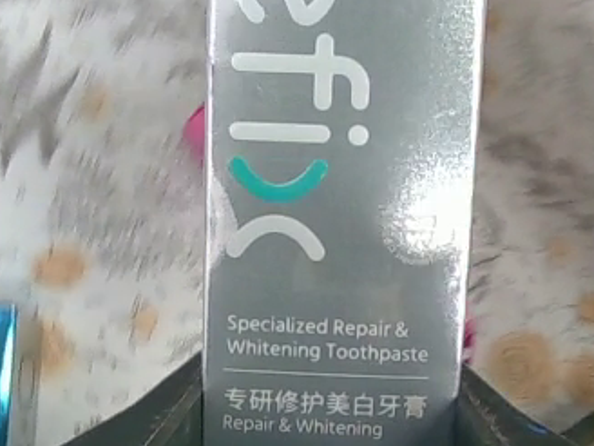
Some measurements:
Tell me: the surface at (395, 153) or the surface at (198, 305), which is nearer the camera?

surface at (395, 153)

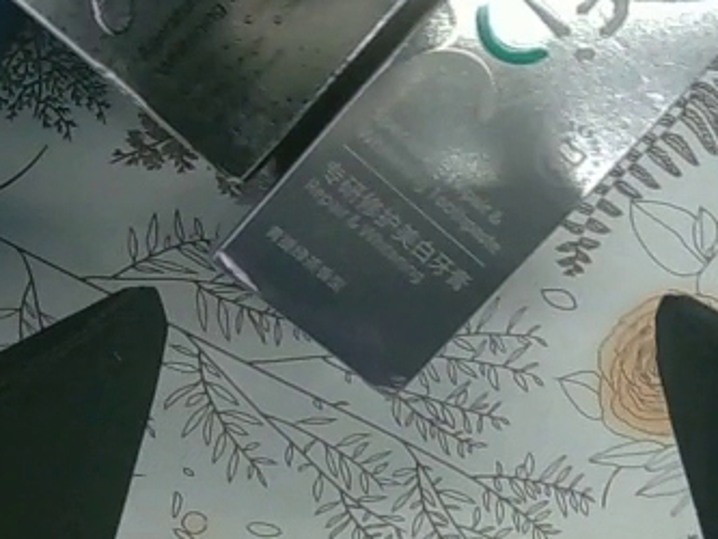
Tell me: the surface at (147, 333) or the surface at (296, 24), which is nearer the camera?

surface at (296, 24)

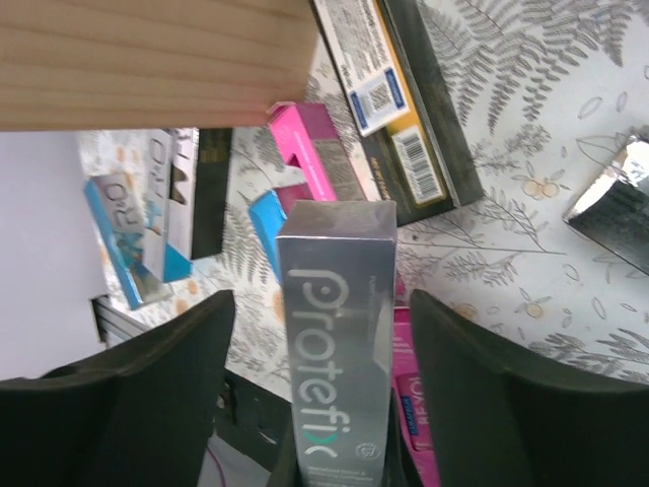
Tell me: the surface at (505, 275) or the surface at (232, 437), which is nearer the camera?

surface at (505, 275)

